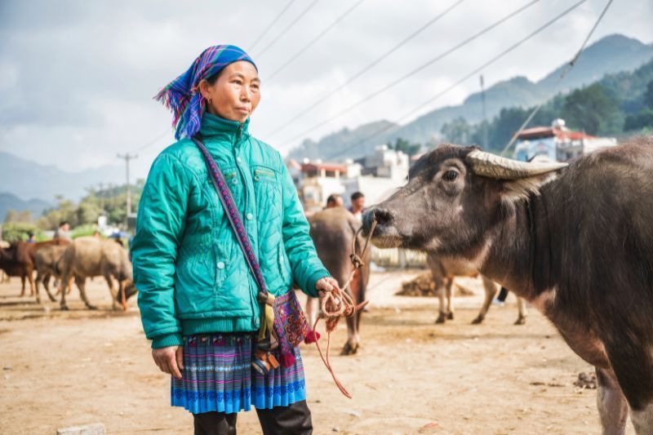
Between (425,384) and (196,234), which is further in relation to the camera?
(425,384)

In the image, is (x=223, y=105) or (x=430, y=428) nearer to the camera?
(x=223, y=105)

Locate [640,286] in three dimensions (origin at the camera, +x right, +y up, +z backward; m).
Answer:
(1.48, -0.33, -2.62)

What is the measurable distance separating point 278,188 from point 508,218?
138 cm

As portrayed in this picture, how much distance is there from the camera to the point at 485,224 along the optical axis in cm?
317

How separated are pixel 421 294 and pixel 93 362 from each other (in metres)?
8.68

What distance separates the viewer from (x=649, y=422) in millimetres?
2596

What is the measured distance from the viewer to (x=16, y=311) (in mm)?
13547

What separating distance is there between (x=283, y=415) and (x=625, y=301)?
167cm

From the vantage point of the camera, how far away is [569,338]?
3.04 meters

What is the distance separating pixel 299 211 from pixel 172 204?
0.69 meters

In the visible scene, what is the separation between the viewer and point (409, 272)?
70.6ft

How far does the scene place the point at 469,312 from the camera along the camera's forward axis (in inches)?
428

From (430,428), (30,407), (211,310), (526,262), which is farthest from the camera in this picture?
(30,407)

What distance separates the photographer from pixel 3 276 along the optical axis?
25.7 meters

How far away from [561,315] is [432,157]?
3.71 feet

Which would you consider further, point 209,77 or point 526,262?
point 526,262

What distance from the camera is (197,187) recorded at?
236 centimetres

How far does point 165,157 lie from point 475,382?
439cm

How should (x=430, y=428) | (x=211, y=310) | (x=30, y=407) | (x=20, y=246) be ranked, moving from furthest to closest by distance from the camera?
(x=20, y=246), (x=30, y=407), (x=430, y=428), (x=211, y=310)

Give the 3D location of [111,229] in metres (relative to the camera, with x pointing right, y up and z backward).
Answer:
(-22.69, -1.29, -58.41)

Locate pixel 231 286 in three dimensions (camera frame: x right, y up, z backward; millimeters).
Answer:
(-396, -286, -2307)

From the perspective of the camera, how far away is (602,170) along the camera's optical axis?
285cm
